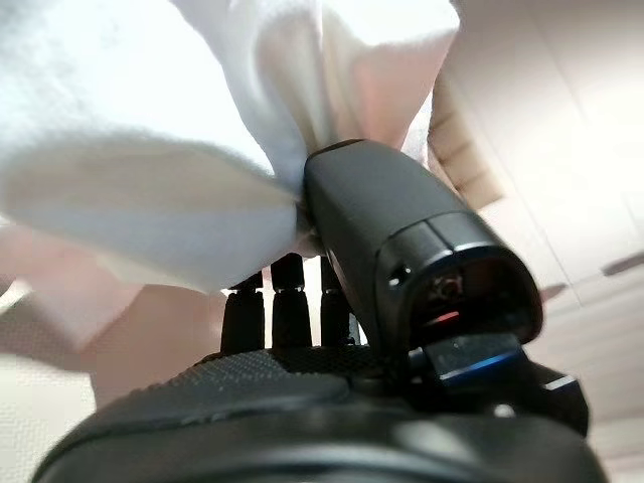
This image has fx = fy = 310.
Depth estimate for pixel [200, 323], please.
325 millimetres from the camera.
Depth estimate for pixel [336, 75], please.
89 millimetres from the camera.
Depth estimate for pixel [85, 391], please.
227 millimetres from the camera.
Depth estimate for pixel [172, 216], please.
87 millimetres from the camera.
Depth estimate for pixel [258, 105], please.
88 millimetres from the camera.
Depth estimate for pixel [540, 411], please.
49 millimetres from the camera.
